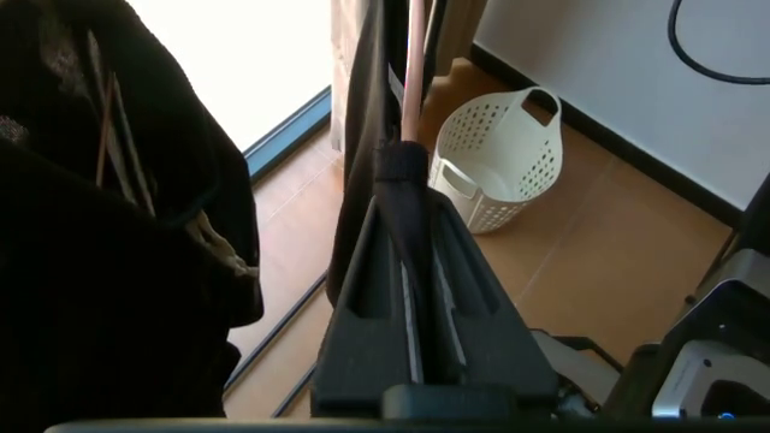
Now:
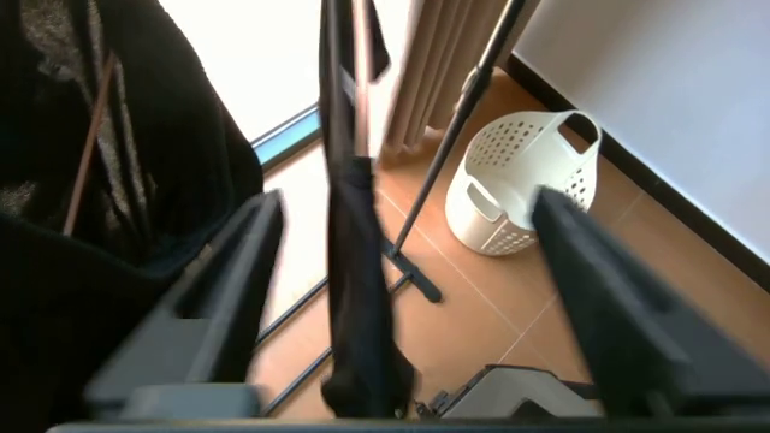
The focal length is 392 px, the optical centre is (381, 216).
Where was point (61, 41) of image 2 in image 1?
[71, 68]
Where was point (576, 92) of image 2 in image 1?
[535, 69]
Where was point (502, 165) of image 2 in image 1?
[476, 148]
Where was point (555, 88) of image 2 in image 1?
[515, 68]
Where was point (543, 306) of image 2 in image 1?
[532, 274]
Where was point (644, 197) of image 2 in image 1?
[614, 160]
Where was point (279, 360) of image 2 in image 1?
[290, 357]
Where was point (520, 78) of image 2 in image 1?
[482, 65]
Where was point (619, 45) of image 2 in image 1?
[567, 21]
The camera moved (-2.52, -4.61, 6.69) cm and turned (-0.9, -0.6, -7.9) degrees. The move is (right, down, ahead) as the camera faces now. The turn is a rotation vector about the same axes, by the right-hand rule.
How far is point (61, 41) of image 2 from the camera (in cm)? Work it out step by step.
Same point in image 1: (71, 68)
Lens distortion: small
Without the rotation = (71, 68) rotated by (0.9, 0.6, 7.9) degrees = (99, 21)
Disparity in x = 99 - 61 = 38 px
Pixels from centre = 99 - 381 = -282 px
Depth = (focal length * move right - pixels from centre * move ahead) / disparity = (392 * (-2.52) - (-282) * 6.69) / 38 = (-987.84 - (-1886.58)) / 38 = 898.74 / 38 = 23.7 cm
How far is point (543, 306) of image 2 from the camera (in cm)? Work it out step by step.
Same point in image 1: (532, 274)
Lens distortion: small
Without the rotation = (532, 274) rotated by (0.9, 0.6, 7.9) degrees = (527, 288)
Disparity in y = 288 - 306 = -18 px
Pixels from centre = 288 - 216 = 72 px
Depth = (focal length * move down - pixels from centre * move ahead) / disparity = (392 * (-4.61) - 72 * 6.69) / (-18) = (-1807.12 - 481.68) / (-18) = -2288.8 / (-18) = 127.2 cm
